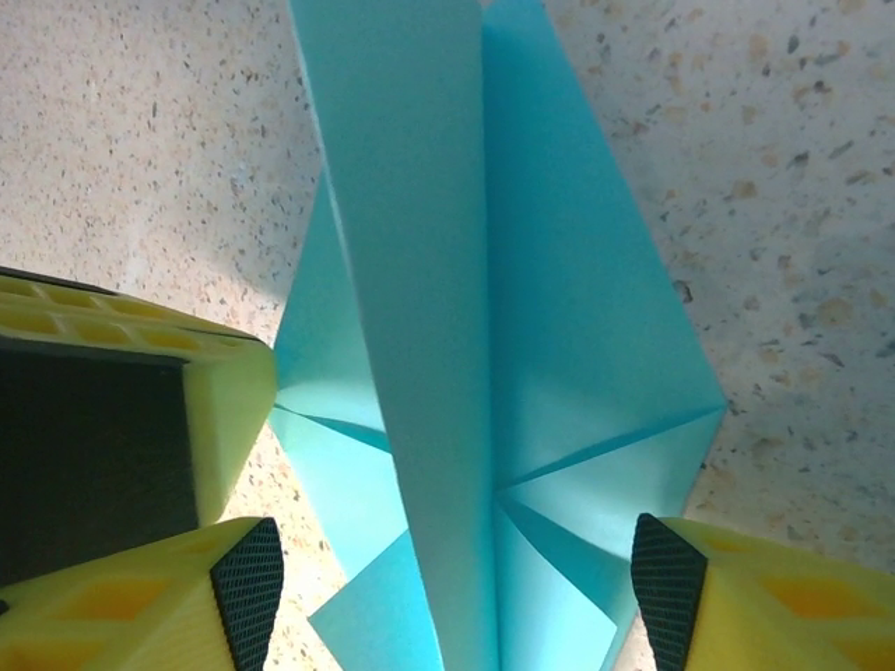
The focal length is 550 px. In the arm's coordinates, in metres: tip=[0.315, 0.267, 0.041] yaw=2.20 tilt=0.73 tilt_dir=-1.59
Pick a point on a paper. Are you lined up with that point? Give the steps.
Paper: at (498, 387)
Spot straight below the gripper: (542, 494)
Offset right in the image ≈ -0.009 m
Offset up in the image ≈ 0.023 m
Image right, in the arm's axes = (cos(yaw), sin(yaw)) = (cos(2.20), sin(2.20)) = (-0.589, 0.808)
Image up, in the arm's axes = (-sin(yaw), cos(yaw)) = (-0.808, -0.589)
Move = offset right × image right + offset up × image up = -0.009 × (-0.589, 0.808) + 0.023 × (-0.808, -0.589) = (-0.013, -0.021) m
New position = tip + move = (0.315, 0.267) + (-0.013, -0.021) = (0.302, 0.246) m
Distance to move = √((-0.013)² + (-0.021)²) = 0.025 m
Lined up (within 0.02 m)? 0.025 ≥ 0.02, so no
